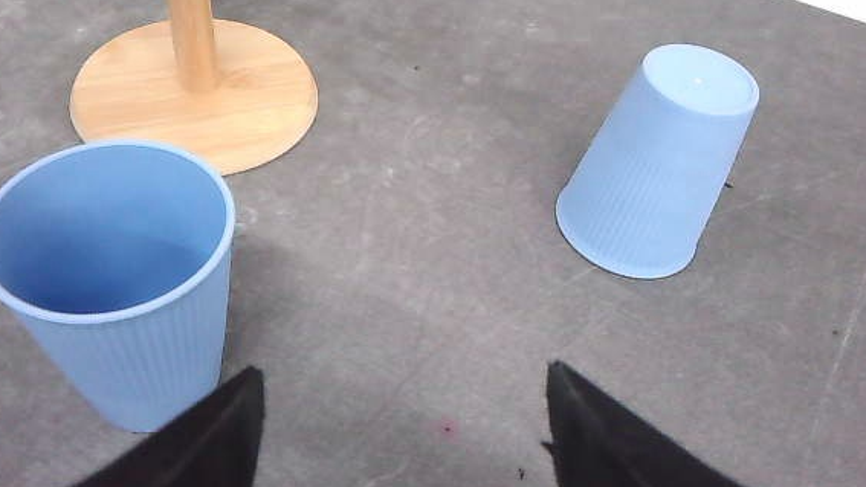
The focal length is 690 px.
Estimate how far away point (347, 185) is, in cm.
41.1
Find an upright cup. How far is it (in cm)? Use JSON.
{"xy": [110, 278], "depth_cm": 30.2}
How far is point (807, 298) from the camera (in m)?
0.392
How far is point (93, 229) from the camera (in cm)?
28.3
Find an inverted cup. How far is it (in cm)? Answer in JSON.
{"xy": [662, 161], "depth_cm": 33.7}
